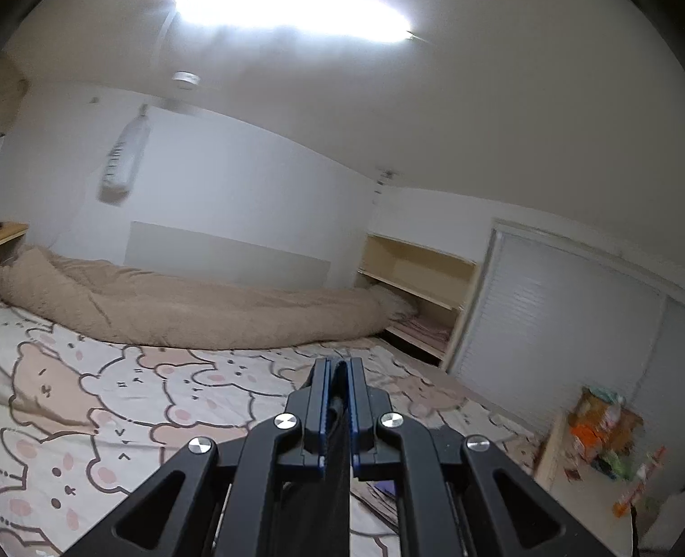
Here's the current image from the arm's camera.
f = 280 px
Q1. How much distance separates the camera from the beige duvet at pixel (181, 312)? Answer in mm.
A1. The depth is 921 mm.

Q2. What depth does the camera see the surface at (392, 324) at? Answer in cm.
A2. 166.5 cm from the camera.

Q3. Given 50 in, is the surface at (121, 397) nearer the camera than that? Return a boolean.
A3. True

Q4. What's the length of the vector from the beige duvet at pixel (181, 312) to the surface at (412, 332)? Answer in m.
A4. ~1.220 m

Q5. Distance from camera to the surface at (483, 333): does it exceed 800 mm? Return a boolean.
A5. True

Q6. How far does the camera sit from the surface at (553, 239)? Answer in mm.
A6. Its depth is about 997 mm.

